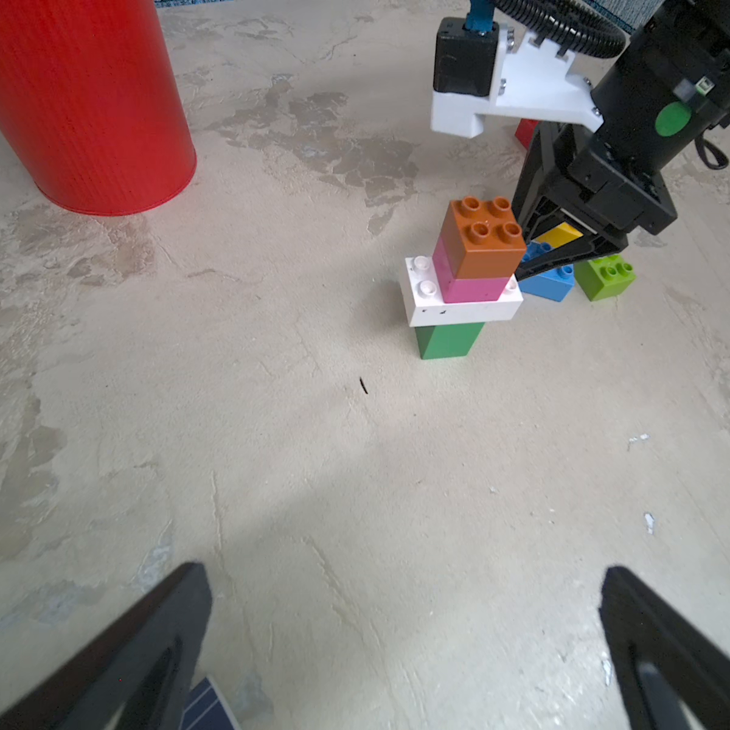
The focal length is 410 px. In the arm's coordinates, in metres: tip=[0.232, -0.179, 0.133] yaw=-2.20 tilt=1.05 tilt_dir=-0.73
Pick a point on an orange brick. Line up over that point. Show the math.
Orange brick: at (481, 244)
Going straight down, the gripper lands at: (371, 610)
Gap right in the picture ~ 0.037 m
Gap up in the picture ~ 0.137 m
Picture right, in the arm's axes = (cos(yaw), sin(yaw)) = (cos(-2.20), sin(-2.20)) = (-0.589, -0.808)
Picture up, in the arm's axes = (-sin(yaw), cos(yaw)) = (0.808, -0.589)
Move = gap right * picture right + gap up * picture up = 0.037 * (-0.589, -0.808) + 0.137 * (0.808, -0.589) = (0.089, -0.111) m
Target = tip + move = (0.232, -0.179) + (0.089, -0.111) = (0.321, -0.290) m
Length of the move = sqrt(0.089**2 + (-0.111)**2) = 0.142 m
Lined up before moving (within 0.02 m)? 0.142 >= 0.02, so no
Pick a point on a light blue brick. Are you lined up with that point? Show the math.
Light blue brick: at (548, 284)
Going straight down, the gripper lands at: (371, 610)
Gap right in the picture ~ 0.119 m
Gap up in the picture ~ 0.195 m
Picture right, in the arm's axes = (cos(yaw), sin(yaw)) = (cos(-2.20), sin(-2.20)) = (-0.589, -0.808)
Picture up, in the arm's axes = (-sin(yaw), cos(yaw)) = (0.808, -0.589)
Move = gap right * picture right + gap up * picture up = 0.119 * (-0.589, -0.808) + 0.195 * (0.808, -0.589) = (0.087, -0.211) m
Target = tip + move = (0.232, -0.179) + (0.087, -0.211) = (0.319, -0.390) m
Length of the move = sqrt(0.087**2 + (-0.211)**2) = 0.228 m
Lined up (within 0.02 m)? 0.228 >= 0.02, so no
